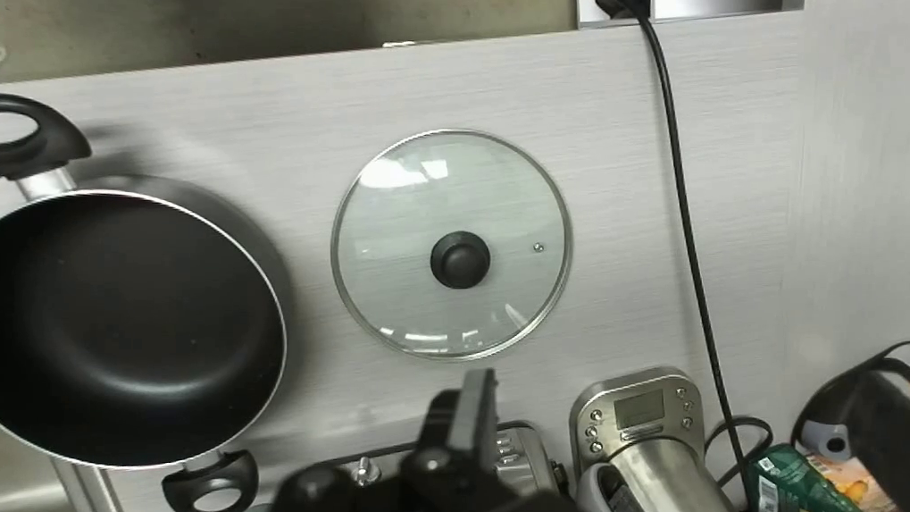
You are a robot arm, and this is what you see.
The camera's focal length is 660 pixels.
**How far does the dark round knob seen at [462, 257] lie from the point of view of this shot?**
I'd estimate 63.9 cm.

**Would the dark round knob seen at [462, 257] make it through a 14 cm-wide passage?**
Yes

